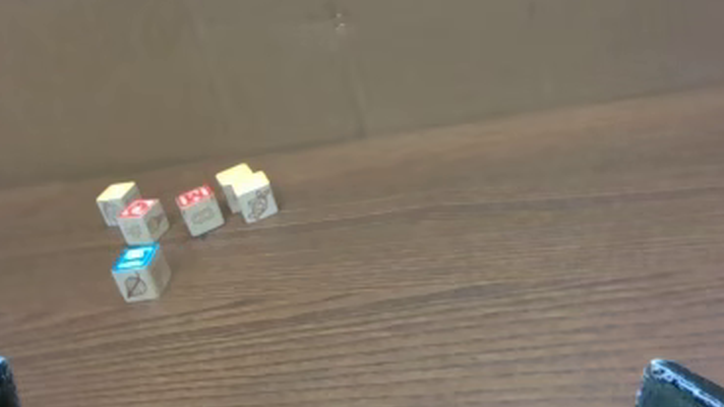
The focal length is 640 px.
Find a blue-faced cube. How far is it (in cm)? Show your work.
Pixel: (142, 270)
Endpoints: (130, 248), (154, 297)
Apparent size = √((154 − 130)² + (297 − 248)²) = 55 px
Real size ≈ 4.2 cm
Distance = focal length × real size / apparent size = 640 × 4.2 / 55 = 48.9 cm
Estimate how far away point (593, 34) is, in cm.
55.8
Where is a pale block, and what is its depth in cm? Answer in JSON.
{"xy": [195, 201], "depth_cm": 54.7}
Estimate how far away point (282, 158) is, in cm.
66.5
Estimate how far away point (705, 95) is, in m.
0.545
